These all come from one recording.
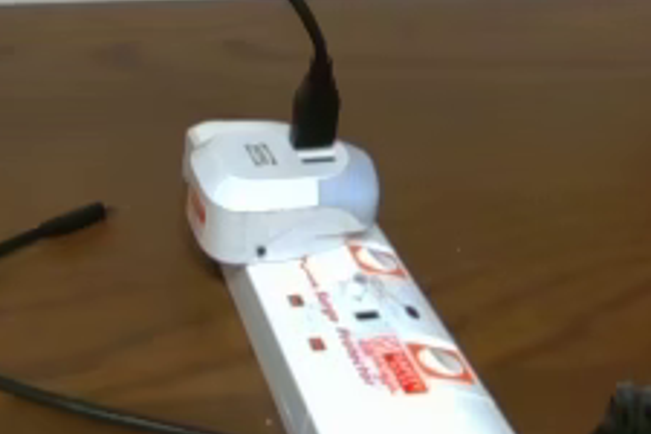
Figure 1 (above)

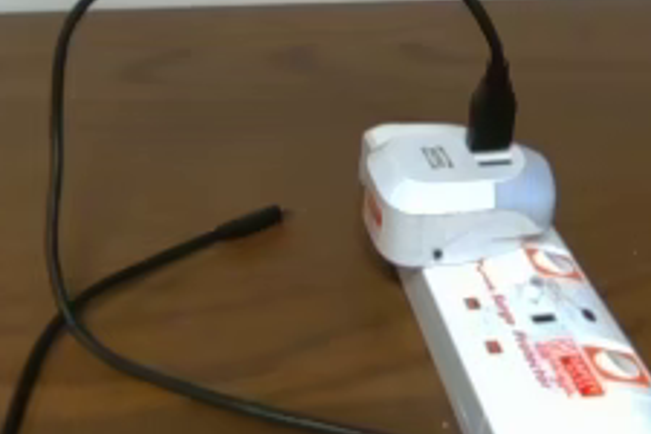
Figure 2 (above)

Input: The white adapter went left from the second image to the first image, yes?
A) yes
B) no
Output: A) yes
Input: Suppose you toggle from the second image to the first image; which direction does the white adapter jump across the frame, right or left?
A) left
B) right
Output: A) left
